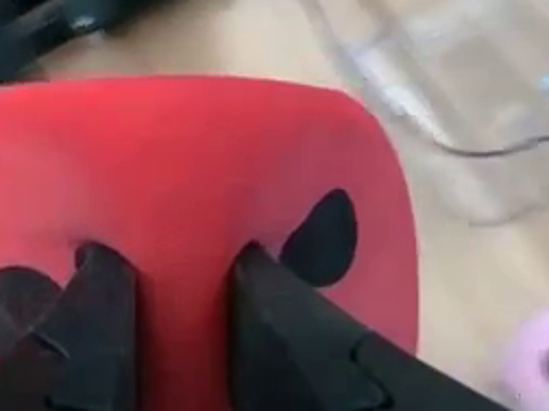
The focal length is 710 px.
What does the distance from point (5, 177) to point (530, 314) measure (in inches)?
13.06

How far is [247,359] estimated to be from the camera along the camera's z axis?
89 mm

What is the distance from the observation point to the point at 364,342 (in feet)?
0.26

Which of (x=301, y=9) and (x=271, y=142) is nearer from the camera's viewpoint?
(x=271, y=142)

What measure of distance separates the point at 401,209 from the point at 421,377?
0.07 meters

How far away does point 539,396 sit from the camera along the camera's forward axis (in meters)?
0.30

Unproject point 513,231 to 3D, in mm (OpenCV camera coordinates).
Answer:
(121, 13, 408)

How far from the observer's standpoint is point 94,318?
0.254 ft

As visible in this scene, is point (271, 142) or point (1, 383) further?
point (271, 142)

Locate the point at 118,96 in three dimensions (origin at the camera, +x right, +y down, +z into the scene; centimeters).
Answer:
(-2.3, -1.6, 10.2)

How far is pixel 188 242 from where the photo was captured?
0.09 meters

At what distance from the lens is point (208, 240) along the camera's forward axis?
9.5 cm

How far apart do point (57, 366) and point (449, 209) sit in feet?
1.22

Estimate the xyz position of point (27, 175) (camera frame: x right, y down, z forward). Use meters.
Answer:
(-0.038, -0.005, 0.105)

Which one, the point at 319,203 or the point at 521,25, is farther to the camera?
the point at 521,25

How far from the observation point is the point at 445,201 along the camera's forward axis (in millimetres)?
421

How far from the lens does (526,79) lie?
0.44m

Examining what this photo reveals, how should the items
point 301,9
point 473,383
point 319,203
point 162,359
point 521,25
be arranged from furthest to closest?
point 301,9 → point 521,25 → point 473,383 → point 319,203 → point 162,359

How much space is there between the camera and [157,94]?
102mm

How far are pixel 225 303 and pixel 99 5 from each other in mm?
461

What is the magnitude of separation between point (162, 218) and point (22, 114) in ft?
0.10

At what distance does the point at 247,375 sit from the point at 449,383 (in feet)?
0.09

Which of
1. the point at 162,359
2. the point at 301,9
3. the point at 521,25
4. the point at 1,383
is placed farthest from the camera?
the point at 301,9
